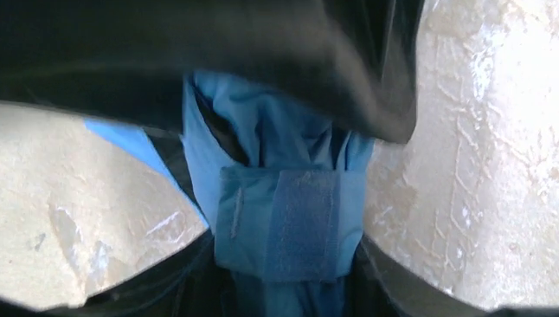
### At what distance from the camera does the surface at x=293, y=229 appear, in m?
About 0.098 meters.

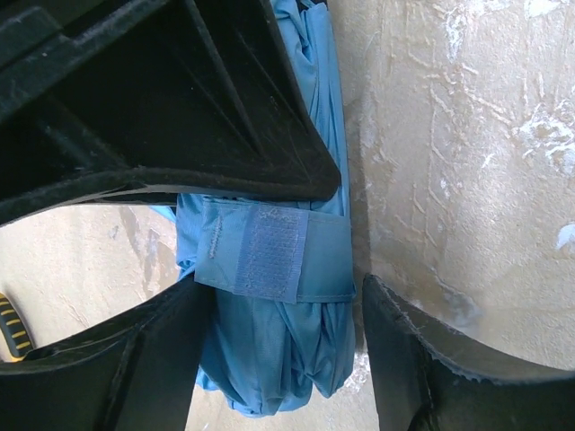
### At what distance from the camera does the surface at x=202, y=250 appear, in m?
About 0.127 meters.

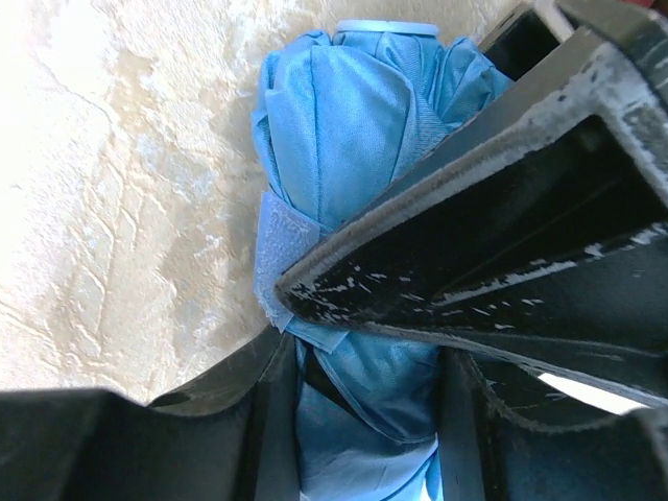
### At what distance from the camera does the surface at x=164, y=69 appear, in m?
About 0.130 meters.

